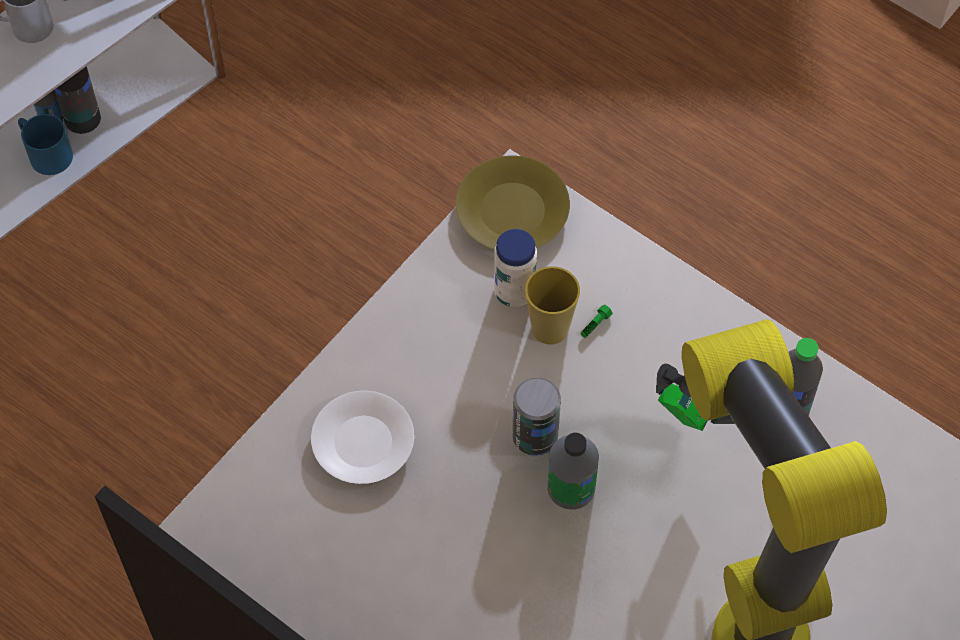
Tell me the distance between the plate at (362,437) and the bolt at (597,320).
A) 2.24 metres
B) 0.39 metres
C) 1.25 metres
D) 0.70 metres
B)
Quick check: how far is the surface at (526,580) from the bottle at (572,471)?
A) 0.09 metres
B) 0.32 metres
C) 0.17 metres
C)
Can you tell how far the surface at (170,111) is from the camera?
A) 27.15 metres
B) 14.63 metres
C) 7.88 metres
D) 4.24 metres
D)
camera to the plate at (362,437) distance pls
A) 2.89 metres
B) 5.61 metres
A)
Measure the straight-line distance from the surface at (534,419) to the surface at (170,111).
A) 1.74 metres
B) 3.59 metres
A)
